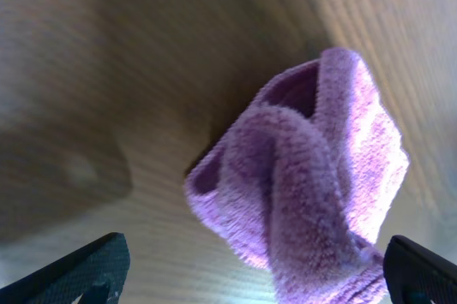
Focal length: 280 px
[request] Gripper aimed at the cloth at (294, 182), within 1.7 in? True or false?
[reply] True
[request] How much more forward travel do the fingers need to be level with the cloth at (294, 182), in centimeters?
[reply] Approximately 1.1 cm
